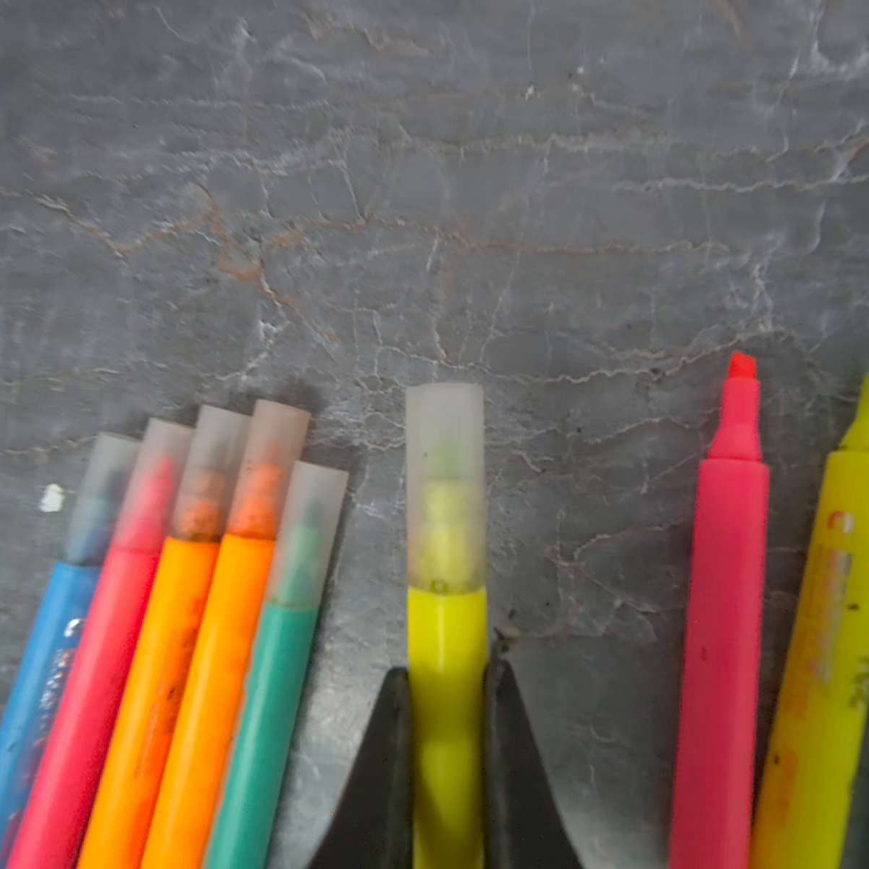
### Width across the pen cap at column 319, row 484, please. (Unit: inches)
0.6 inches

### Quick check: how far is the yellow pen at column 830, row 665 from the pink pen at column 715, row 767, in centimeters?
3.2 centimeters

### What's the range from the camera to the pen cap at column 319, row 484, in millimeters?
133 millimeters

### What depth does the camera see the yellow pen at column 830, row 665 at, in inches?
4.2 inches

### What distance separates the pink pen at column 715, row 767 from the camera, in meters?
0.106 meters

